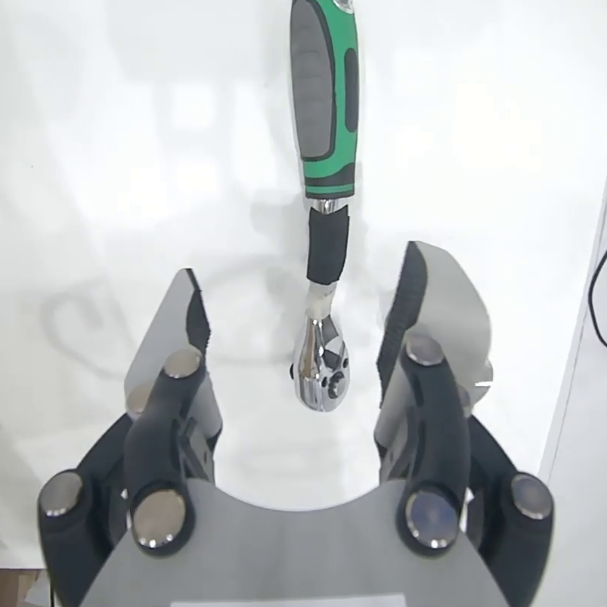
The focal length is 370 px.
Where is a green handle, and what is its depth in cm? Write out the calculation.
Position in the image: (325, 74)
Edges: (292, 78), (358, 76)
Apparent span = sqrt((358 - 292)^2 + (78 - 76)^2) = 66 px
Actual span ≈ 2.6 cm
Depth = focal length * actual span / apparent span = 370 * 2.6 / 66 = 14.6 cm
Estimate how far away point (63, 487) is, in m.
0.07
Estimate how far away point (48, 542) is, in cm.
6.5
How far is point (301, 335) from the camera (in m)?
0.20
